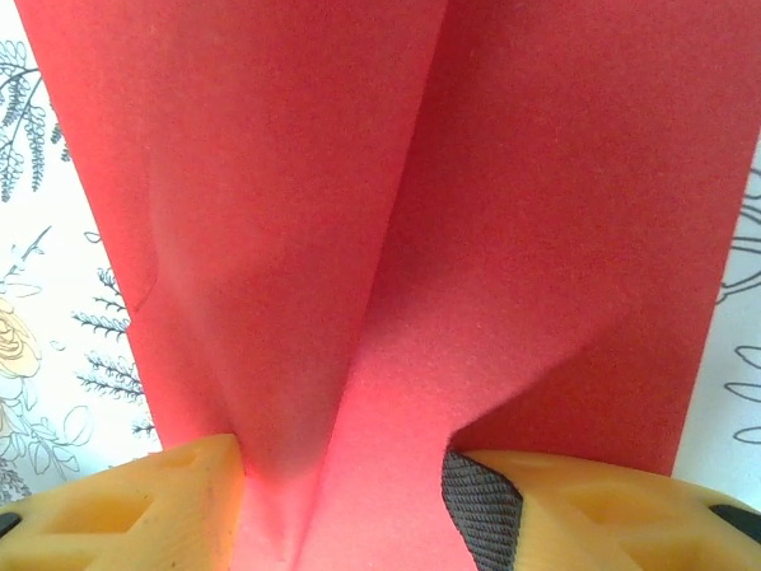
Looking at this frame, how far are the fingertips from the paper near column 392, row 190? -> approximately 52 millimetres
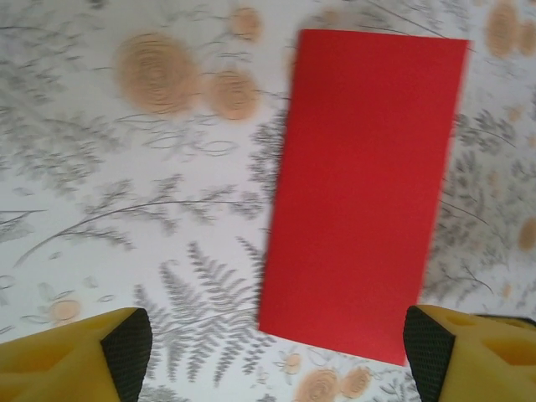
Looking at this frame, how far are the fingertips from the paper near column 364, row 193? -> approximately 119 millimetres
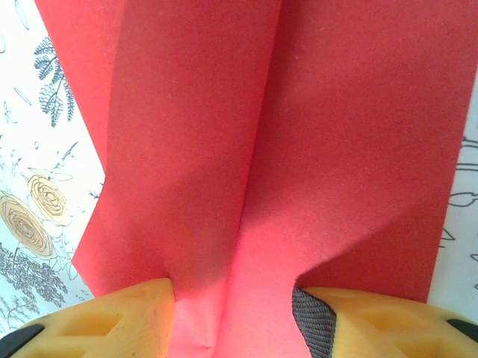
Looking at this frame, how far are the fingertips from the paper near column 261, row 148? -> approximately 49 millimetres
